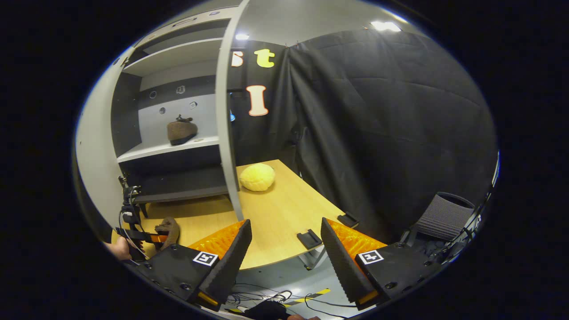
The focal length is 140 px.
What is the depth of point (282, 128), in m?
1.205
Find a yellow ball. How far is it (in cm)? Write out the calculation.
Location: (258, 174)
Opposite edges: (242, 172), (273, 182)
Size in the image = sqrt((273 - 242)^2 + (182 - 172)^2) = 33 px
Actual size ≈ 16.9 cm
Depth = focal length * actual size / size in the image = 140 * 16.9 / 33 = 71.7 cm
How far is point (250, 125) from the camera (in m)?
1.065
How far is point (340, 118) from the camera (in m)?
0.833
